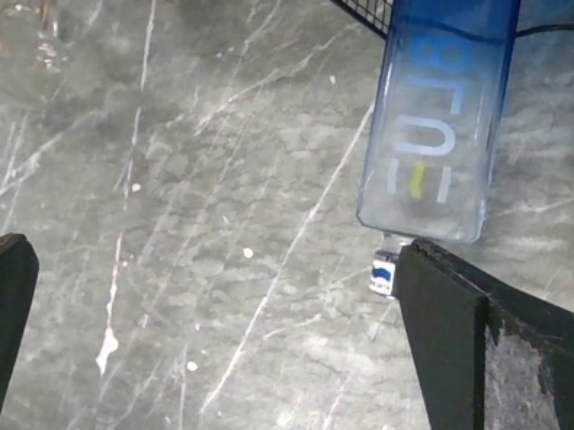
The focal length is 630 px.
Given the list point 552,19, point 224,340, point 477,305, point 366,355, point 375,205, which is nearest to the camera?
point 477,305

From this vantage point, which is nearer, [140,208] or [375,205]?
[375,205]

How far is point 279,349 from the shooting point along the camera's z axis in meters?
0.43

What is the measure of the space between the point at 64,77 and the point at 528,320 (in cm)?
50.5

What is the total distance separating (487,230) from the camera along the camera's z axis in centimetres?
37.0

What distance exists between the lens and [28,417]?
21.04 inches

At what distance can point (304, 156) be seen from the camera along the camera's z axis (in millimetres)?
422

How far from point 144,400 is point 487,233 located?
10.99 inches

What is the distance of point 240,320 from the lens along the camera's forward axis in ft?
1.45

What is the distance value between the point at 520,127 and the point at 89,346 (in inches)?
14.15

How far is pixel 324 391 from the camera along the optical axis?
1.357 feet

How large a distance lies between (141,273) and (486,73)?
0.30m

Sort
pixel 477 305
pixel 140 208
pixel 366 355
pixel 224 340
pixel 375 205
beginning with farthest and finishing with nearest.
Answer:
pixel 140 208 > pixel 224 340 > pixel 366 355 > pixel 375 205 > pixel 477 305

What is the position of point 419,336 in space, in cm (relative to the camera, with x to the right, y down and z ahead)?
(2.8, 2.5, 13.8)

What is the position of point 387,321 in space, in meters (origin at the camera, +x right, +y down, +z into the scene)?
(0.060, 0.064, 0.396)

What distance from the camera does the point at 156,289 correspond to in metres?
0.47

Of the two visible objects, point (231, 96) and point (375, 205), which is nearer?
point (375, 205)

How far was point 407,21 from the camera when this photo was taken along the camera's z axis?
308 millimetres

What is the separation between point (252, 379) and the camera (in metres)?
0.44

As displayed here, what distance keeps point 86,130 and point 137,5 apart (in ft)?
0.36

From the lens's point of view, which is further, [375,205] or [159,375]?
[159,375]

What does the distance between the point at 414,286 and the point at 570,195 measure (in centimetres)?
24.6

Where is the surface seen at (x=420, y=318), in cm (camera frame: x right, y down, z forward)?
(2.8, 2.1, 13.6)
